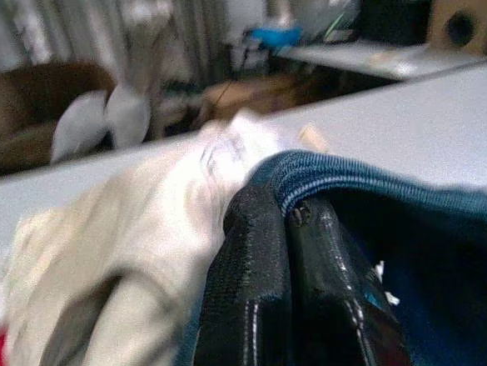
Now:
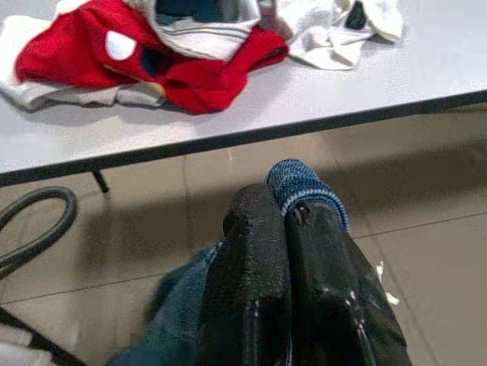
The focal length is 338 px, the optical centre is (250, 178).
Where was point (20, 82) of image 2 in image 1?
out of view
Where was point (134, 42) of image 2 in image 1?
out of view
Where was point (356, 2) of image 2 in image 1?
hidden
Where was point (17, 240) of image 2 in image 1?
out of view
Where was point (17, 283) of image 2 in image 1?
out of view
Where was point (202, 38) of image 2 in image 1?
out of view
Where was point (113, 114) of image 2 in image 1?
out of view
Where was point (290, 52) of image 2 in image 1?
out of view
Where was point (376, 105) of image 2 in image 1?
out of view
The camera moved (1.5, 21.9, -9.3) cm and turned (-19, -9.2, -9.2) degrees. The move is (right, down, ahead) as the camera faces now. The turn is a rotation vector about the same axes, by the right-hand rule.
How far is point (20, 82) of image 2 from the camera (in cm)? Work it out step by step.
In image 1: out of view, so can't triangulate
Depth by eye ≈ 30.9 cm
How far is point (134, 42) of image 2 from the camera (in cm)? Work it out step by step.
In image 1: out of view, so can't triangulate
Depth by eye ≈ 28.5 cm
